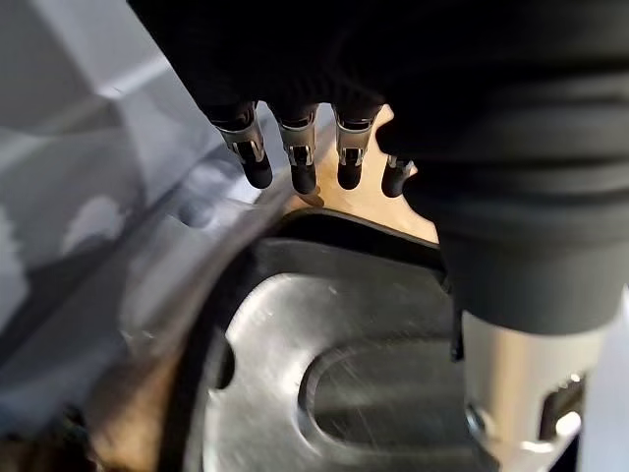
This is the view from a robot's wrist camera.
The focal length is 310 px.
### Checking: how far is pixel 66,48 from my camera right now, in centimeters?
16.5 centimeters

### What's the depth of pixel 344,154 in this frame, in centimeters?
16.1 centimeters

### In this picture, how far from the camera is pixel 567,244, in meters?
0.051 meters

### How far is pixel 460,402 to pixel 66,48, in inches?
11.9 inches

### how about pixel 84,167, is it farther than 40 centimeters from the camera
no

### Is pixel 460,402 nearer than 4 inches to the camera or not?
no

